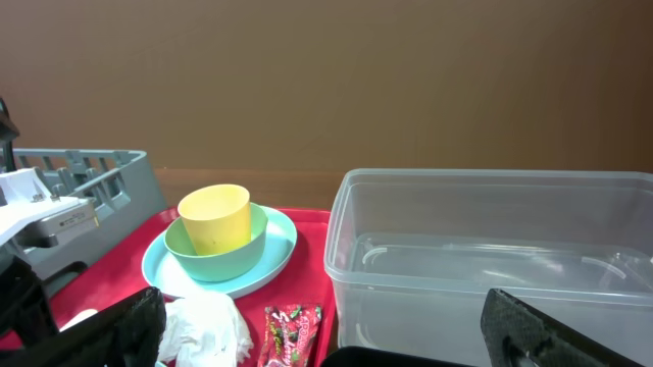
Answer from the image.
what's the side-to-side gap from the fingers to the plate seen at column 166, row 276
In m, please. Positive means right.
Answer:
-0.181
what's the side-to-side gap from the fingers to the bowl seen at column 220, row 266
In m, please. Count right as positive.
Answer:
-0.107
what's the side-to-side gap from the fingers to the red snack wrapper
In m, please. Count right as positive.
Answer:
-0.029
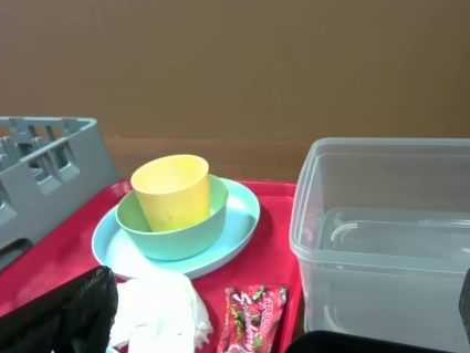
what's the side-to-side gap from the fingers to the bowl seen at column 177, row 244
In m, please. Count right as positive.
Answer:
-0.107
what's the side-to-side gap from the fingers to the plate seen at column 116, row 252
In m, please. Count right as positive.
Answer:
-0.186
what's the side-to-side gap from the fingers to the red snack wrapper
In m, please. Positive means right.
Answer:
-0.029
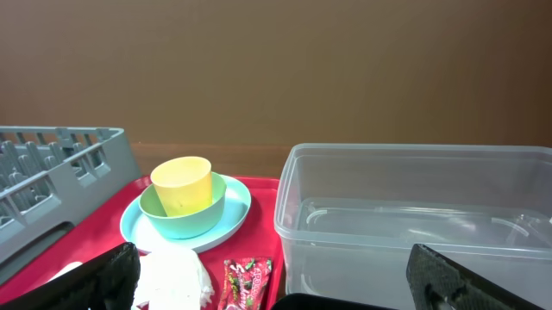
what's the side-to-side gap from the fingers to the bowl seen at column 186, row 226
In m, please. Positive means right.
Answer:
-0.108
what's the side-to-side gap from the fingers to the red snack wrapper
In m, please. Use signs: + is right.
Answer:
-0.029
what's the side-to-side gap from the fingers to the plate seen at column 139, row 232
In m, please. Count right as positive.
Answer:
-0.185
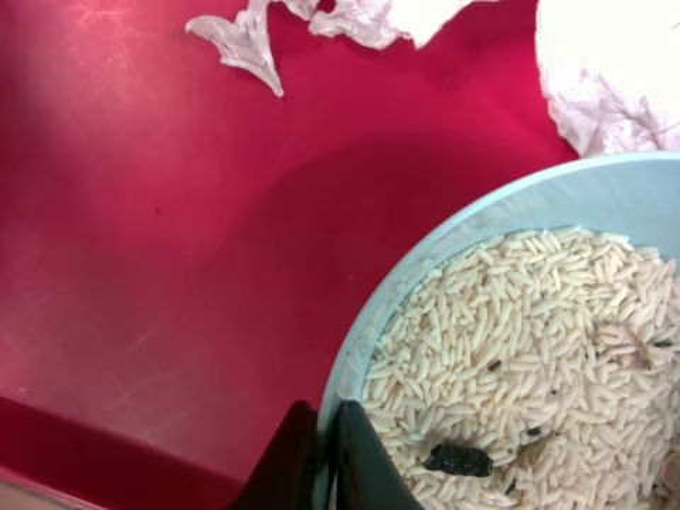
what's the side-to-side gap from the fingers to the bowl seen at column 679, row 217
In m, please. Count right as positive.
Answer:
0.076
